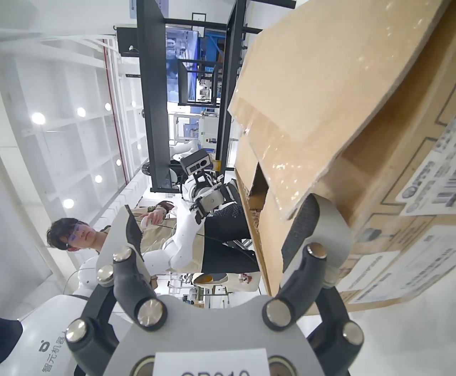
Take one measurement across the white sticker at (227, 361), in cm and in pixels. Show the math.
True size ≈ 3.2 cm
Opposite edges: (154, 361), (268, 361)
Apparent size = 268 − 154 = 114 px
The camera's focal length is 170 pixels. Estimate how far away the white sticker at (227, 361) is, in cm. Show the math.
Distance = focal length × true size ÷ apparent size = 170 × 3.2 ÷ 114 = 4.8 cm
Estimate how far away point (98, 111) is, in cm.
441.2
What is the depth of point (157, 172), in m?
0.81
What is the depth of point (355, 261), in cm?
11.6
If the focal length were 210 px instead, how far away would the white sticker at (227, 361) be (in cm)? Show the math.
Distance = focal length × true size ÷ apparent size = 210 × 3.2 ÷ 114 = 5.9 cm
